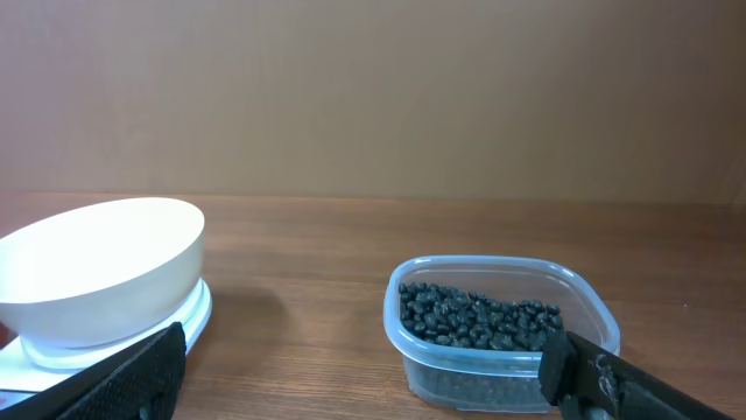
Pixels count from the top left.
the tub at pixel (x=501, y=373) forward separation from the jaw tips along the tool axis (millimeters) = 99
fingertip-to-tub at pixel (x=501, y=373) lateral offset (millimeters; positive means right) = 82
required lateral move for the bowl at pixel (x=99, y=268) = left
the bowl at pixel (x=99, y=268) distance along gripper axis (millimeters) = 243
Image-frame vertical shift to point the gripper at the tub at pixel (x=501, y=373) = down
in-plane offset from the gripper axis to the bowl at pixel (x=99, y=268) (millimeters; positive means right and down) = -272, 139
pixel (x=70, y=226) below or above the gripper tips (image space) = above
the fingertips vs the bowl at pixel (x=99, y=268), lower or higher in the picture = lower
